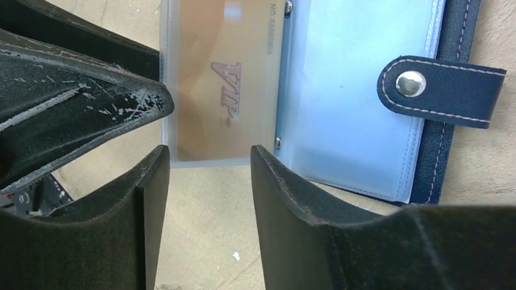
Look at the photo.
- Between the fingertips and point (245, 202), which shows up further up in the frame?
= the fingertips
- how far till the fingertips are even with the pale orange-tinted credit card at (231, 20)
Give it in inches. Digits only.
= 1.8
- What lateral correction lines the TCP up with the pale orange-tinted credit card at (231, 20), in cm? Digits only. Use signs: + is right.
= 1.0
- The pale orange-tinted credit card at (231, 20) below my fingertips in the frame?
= no
